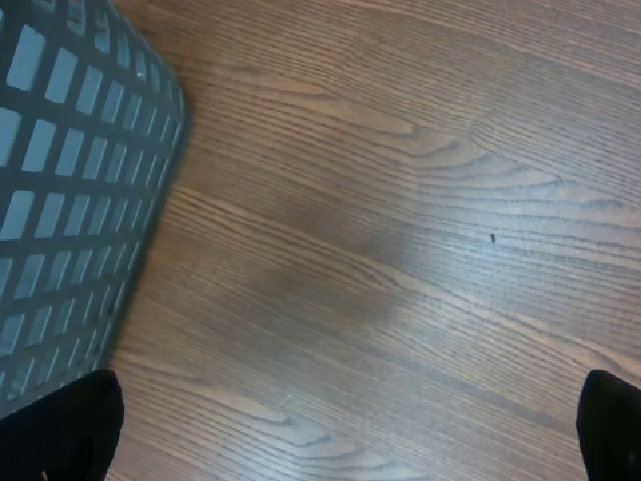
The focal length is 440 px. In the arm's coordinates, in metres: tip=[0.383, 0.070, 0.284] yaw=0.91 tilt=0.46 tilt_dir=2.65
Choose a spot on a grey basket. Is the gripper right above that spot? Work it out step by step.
Grey basket: pixel (51, 120)
Going straight down, the gripper lands at: (369, 278)
Gap right in the picture ≈ -0.159 m
Gap up in the picture ≈ 0.093 m
Picture right, in the arm's axes = (cos(yaw), sin(yaw)) = (cos(0.91), sin(0.91)) = (0.614, 0.790)
Picture up, in the arm's axes = (-sin(yaw), cos(yaw)) = (-0.790, 0.614)
Move = gap right × picture right + gap up × picture up = -0.159 × (0.614, 0.790) + 0.093 × (-0.790, 0.614) = (-0.171, -0.069) m
Goal = tip + move = (0.383, 0.070) + (-0.171, -0.069) = (0.212, 0.001) m
Length of the move = √((-0.171)² + (-0.069)²) = 0.184 m
Lined up (within 0.02 m)? 0.184 ≥ 0.02, so no
